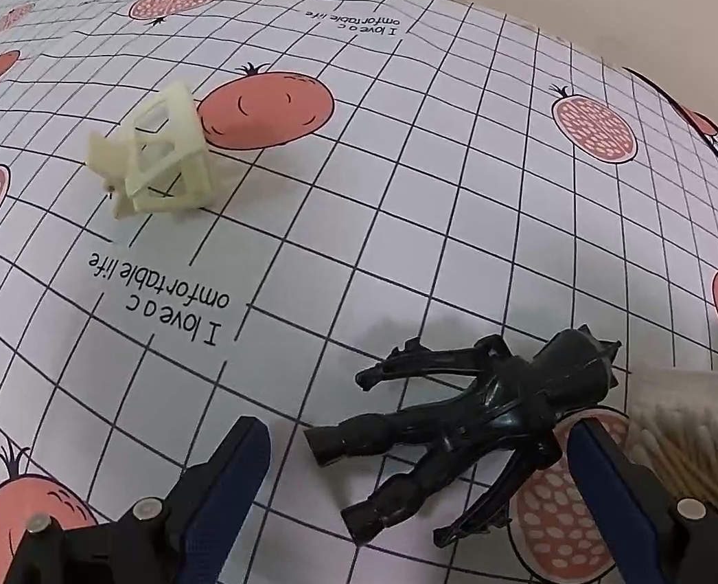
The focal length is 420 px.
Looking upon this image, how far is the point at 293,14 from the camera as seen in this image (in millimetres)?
239

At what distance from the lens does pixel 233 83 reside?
0.648 ft

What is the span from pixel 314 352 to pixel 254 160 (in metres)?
0.090

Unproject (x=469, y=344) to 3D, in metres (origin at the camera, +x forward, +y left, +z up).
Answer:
(0.142, -0.038, -0.018)

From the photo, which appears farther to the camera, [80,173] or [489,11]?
[489,11]

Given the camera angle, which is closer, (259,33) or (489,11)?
(259,33)

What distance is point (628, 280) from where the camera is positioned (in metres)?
0.164

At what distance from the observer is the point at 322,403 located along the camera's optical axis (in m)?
0.129

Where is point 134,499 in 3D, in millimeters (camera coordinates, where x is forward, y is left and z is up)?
(107, 73, -63)

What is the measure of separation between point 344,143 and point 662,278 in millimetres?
166

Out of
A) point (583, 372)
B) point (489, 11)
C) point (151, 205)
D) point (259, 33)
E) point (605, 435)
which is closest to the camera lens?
point (605, 435)

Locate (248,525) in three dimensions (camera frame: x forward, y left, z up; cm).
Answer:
(10.9, 3.5, -6.8)

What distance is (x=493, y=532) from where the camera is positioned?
11.3cm

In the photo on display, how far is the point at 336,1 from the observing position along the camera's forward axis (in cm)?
25.2

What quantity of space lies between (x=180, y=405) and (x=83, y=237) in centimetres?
8.5

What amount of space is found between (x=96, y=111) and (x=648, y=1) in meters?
0.419

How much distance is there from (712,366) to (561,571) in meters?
0.127

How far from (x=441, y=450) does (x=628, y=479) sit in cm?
5.1

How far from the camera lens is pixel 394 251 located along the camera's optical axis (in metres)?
0.157

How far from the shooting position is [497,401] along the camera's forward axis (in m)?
0.110

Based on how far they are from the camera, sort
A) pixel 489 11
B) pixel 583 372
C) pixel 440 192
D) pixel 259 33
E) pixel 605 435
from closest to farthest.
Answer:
pixel 605 435 → pixel 583 372 → pixel 440 192 → pixel 259 33 → pixel 489 11

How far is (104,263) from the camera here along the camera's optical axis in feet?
0.470

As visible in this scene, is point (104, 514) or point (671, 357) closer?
point (104, 514)
